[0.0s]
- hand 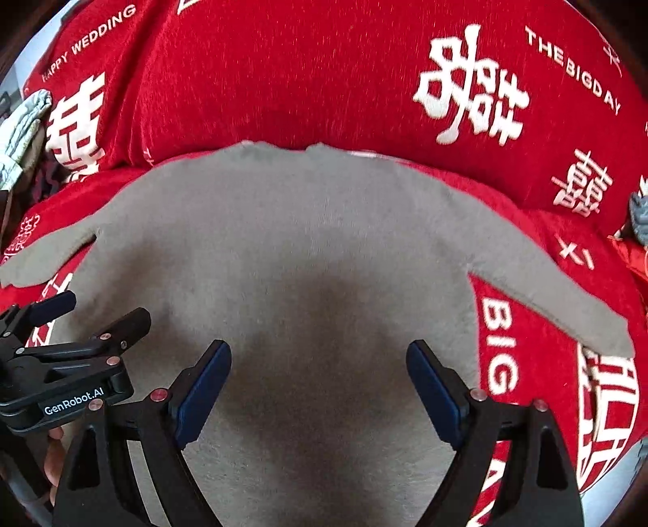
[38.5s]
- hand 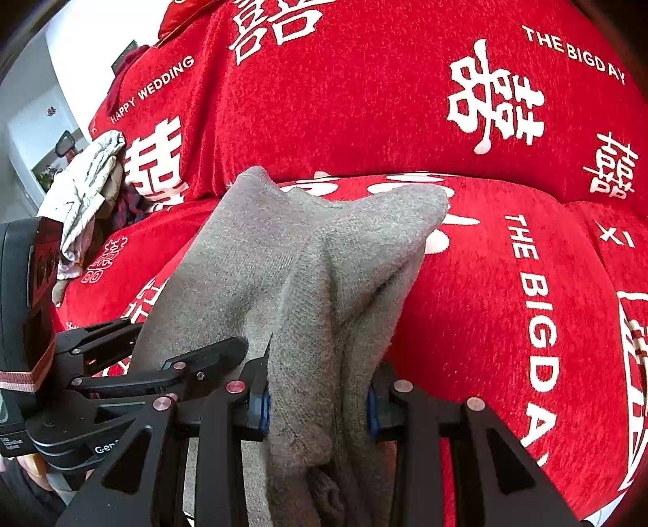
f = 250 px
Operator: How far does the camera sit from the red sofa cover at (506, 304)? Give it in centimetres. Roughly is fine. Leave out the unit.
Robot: 18
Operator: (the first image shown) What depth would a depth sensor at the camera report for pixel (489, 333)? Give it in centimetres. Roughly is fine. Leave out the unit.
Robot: 17
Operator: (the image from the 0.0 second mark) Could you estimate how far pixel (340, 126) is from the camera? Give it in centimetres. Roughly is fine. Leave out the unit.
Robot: 31
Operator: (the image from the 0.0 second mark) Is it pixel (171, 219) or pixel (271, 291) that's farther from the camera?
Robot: pixel (171, 219)
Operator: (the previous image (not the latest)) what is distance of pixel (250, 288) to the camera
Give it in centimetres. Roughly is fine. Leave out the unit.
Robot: 19
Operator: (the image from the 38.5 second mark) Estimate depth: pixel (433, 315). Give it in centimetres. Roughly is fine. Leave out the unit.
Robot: 19
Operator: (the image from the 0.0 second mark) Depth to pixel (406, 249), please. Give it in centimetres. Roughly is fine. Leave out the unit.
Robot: 21
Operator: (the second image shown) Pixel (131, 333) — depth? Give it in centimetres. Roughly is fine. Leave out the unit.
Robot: 14
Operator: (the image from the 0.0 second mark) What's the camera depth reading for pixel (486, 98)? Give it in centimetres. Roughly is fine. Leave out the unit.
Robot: 22
